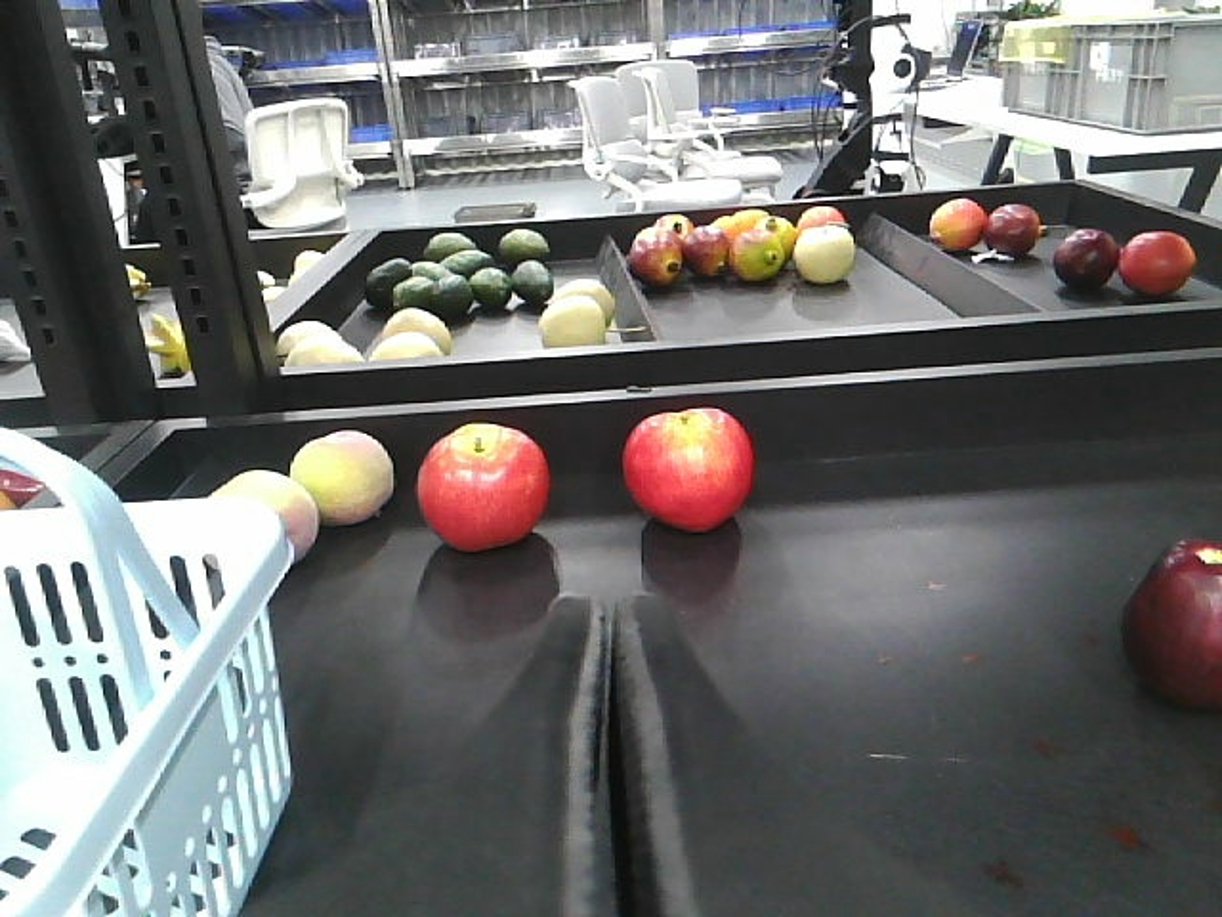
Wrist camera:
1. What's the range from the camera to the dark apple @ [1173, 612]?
47.7 cm
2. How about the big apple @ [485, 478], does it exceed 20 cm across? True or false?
false
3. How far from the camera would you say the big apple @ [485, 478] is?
67.2 cm
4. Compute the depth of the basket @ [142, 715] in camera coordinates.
31.7 cm
